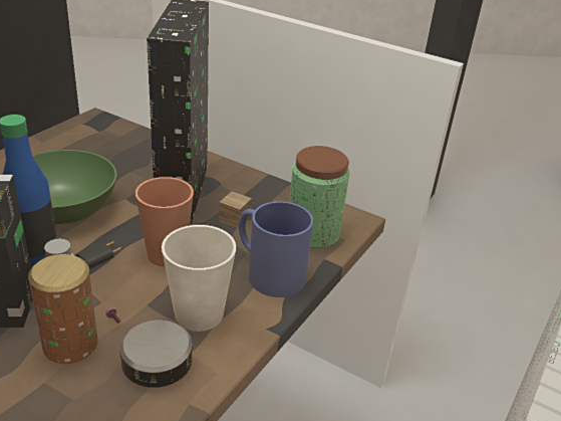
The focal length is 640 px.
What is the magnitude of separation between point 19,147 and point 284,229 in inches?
14.61

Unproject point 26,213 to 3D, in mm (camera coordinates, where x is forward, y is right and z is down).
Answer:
(827, -328, 4)

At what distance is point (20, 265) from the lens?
31.40 inches

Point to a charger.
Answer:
(97, 254)

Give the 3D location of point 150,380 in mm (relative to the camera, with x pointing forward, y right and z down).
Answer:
(737, -151, 196)

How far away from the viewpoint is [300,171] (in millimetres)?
938

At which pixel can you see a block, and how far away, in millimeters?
[234, 208], 1011 millimeters

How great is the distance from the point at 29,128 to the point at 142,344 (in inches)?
28.23

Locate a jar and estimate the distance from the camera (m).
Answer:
[321, 190], 0.933 m

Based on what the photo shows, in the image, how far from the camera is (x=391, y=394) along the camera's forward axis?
5.097 ft

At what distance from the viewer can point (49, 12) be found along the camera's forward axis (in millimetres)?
1243

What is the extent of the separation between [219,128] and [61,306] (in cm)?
81.4

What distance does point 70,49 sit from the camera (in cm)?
132.0

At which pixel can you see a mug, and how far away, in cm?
[278,251], 85.2 cm

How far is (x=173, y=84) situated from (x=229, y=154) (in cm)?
59.6

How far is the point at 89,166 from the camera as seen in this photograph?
1.07m

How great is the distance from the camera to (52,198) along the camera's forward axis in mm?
1051

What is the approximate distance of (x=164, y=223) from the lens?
34.66 inches
